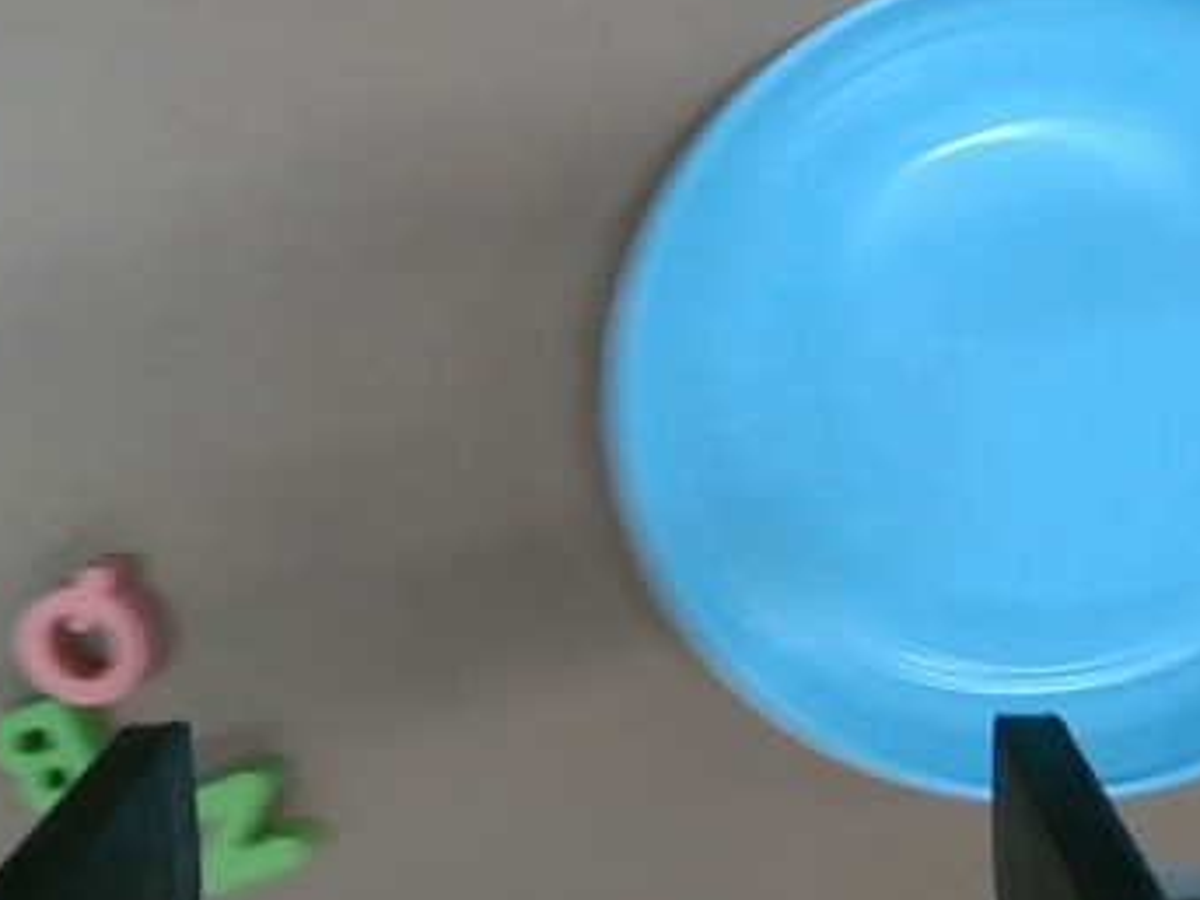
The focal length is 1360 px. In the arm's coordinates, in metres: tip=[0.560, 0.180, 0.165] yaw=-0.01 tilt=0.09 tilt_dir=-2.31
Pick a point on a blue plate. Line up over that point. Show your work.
Blue plate: at (1068, 351)
Spot straight below the gripper: (669, 394)
Gap right in the image ≈ 0.093 m
Gap up in the image ≈ 0.006 m
Image right, in the arm's axes = (cos(yaw), sin(yaw)) = (cos(-0.01), sin(-0.01)) = (1.000, -0.010)
Image up, in the arm's axes = (-sin(yaw), cos(yaw)) = (0.010, 1.000)
Move = gap right * image right + gap up * image up = 0.093 * (1.000, -0.010) + 0.006 * (0.010, 1.000) = (0.093, 0.005) m
Goal = tip + move = (0.560, 0.180) + (0.093, 0.005) = (0.653, 0.185) m
Length of the move = sqrt(0.093^2 + 0.005^2) = 0.093 m
Lined up to begin with (within 0.02 m)? 0.093 >= 0.02, so no
